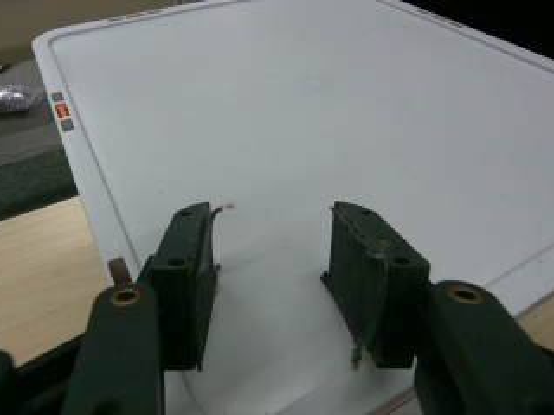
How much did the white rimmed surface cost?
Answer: I can't tell its price from the photo.
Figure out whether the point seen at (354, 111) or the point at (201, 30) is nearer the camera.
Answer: the point seen at (354, 111)
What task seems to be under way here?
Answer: No clear task can be made out, as the gripper is open and holding nothing.
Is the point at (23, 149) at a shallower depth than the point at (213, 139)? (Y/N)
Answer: N
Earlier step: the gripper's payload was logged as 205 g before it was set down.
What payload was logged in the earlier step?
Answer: 205 g
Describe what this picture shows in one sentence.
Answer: Two dark gripper fingers with worn, frayed inner pads are open over an empty white surface with a raised rim, with light wood visible beneath it.
